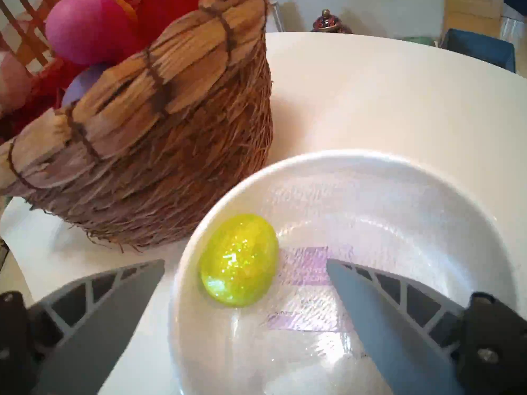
how far away is the wicker basket at (146, 139) from the white bowl at (424, 190)
In inches, please.
5.1
What distance separates the glittery yellow-green egg at (239, 260) from the camera? In inches, please.
4.3
How wide does the glittery yellow-green egg at (239, 260) measure? In inches, please.
1.4
